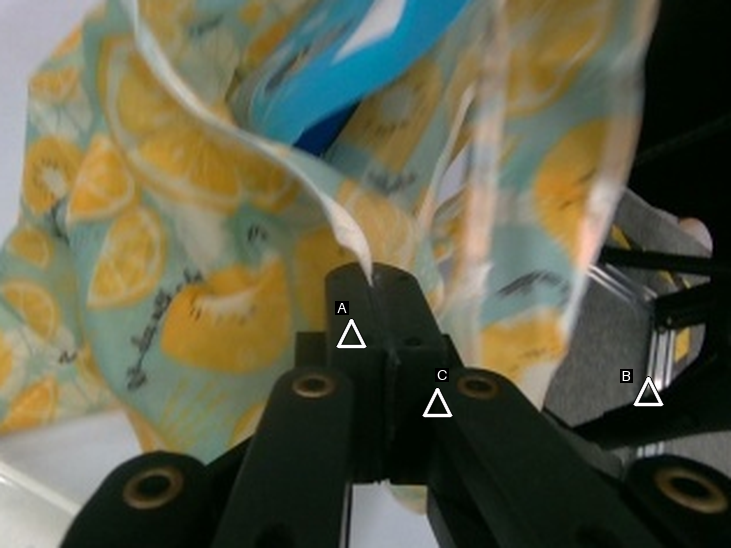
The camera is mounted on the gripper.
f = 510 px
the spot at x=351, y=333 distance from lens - 8 centimetres
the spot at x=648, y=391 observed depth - 139 centimetres
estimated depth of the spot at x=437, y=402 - 7 centimetres
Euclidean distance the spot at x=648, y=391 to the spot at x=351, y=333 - 153 centimetres
